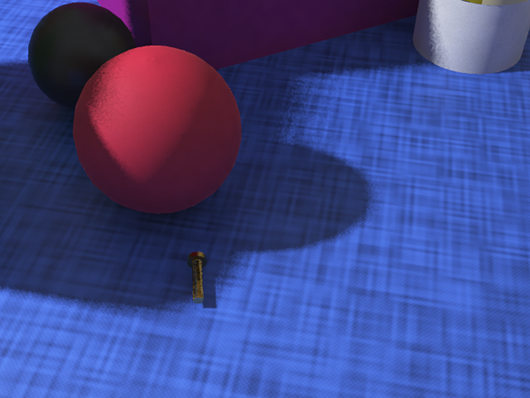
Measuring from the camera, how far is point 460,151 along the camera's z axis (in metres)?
0.337

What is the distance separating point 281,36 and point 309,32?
1.8cm

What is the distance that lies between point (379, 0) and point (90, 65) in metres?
0.173

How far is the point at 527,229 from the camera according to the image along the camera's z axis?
0.988ft

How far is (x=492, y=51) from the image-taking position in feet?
1.227

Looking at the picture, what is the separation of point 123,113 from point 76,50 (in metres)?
0.076

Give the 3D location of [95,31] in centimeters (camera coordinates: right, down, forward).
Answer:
(-7.5, -7.5, 32.2)

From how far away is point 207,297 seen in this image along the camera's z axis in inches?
10.76

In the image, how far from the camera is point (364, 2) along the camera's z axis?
1.320 feet

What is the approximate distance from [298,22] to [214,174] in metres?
0.146

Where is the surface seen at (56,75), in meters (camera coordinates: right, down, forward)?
(-0.093, -0.055, 0.323)

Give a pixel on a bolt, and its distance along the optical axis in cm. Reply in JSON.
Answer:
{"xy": [197, 274], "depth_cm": 27.4}

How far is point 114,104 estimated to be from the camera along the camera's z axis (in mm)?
261

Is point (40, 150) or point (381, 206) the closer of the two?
point (381, 206)

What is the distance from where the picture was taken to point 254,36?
1.250 ft

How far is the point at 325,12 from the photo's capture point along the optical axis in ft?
1.291

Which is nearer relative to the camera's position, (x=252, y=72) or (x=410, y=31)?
(x=252, y=72)

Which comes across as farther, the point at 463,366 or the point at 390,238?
the point at 390,238
